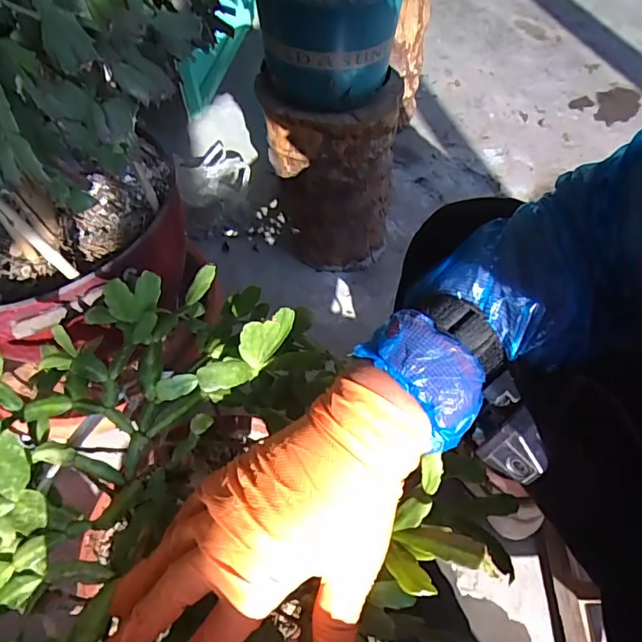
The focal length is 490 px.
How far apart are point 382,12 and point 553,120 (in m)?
0.782

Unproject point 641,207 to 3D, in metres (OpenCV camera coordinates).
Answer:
(0.168, -0.060, 0.254)

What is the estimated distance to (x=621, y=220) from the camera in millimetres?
262

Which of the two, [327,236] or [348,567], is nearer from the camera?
[348,567]

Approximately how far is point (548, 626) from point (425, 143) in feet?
3.158

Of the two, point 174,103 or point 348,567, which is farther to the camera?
point 174,103

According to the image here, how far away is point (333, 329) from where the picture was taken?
0.831 m

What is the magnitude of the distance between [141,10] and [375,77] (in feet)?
1.336

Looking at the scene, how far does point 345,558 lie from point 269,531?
4.4 cm

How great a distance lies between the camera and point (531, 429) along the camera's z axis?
24.7cm

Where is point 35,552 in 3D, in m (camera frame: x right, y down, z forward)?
(-0.167, 0.135, 0.291)

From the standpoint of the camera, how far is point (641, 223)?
0.836 ft

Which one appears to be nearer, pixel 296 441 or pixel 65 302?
pixel 296 441

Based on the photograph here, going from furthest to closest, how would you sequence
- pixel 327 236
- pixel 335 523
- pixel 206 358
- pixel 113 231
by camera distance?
pixel 327 236 > pixel 113 231 > pixel 206 358 > pixel 335 523

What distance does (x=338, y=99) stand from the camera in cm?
69.6

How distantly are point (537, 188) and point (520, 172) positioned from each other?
0.059 meters

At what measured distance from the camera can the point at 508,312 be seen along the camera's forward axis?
0.268 meters

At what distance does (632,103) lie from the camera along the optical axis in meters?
1.242

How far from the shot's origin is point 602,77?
132.7 cm

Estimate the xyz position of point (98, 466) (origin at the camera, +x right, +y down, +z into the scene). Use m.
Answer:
(-0.145, 0.095, 0.323)

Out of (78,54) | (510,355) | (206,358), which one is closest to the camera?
(510,355)

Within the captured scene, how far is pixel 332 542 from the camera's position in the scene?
0.248 m

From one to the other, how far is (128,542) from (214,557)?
8.3 cm
